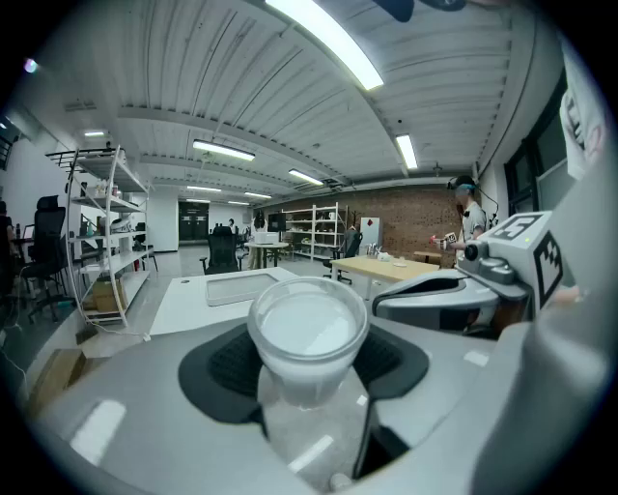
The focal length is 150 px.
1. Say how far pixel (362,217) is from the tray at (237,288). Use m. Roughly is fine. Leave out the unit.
3.3
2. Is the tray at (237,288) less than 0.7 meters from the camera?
Yep.
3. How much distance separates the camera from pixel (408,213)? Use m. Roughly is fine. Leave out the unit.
2.6
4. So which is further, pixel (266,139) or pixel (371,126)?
pixel (266,139)
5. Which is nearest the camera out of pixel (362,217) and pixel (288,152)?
pixel (288,152)
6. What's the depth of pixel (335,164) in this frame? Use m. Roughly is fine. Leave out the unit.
2.6
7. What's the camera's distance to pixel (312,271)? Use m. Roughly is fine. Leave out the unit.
2.9
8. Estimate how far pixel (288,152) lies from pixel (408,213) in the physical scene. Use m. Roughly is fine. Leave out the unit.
2.6
